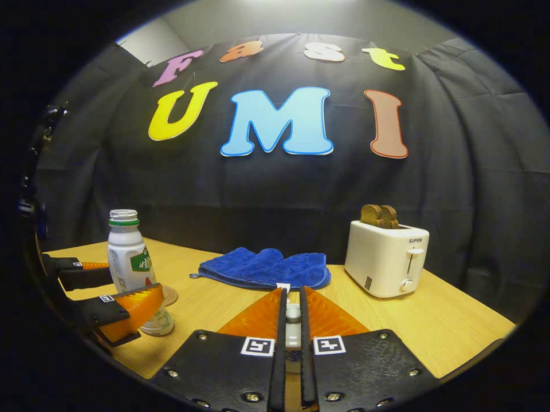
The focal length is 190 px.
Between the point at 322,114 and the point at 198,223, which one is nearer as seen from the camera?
the point at 322,114

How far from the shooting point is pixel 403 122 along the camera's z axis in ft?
1.585

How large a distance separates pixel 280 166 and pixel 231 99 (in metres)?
0.374

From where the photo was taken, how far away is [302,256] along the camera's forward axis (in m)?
0.469

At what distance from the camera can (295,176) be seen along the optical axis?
545 mm

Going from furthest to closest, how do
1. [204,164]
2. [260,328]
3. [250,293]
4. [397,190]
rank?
[204,164], [397,190], [250,293], [260,328]

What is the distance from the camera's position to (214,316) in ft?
0.816

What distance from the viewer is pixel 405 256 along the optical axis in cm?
27.0

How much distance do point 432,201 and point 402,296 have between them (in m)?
0.405

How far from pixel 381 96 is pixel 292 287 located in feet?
2.588

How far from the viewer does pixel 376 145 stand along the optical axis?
50.6 cm

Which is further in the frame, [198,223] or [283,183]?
[198,223]

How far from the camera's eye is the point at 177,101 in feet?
1.924

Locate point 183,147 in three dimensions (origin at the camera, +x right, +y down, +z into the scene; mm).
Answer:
(-347, -247, 589)

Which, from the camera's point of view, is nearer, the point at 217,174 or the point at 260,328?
the point at 260,328

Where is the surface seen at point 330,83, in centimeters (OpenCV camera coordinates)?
(20.0, -54.1, 52.6)

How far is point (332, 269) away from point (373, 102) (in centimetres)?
68.9

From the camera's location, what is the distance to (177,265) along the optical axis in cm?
45.5

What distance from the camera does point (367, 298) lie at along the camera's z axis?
0.996 ft

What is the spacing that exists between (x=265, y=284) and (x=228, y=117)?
609 millimetres

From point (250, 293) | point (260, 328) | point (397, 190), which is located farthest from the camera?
point (397, 190)

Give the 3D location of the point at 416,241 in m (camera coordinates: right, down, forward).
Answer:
(0.270, 0.077, 0.267)

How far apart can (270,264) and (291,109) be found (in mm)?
556
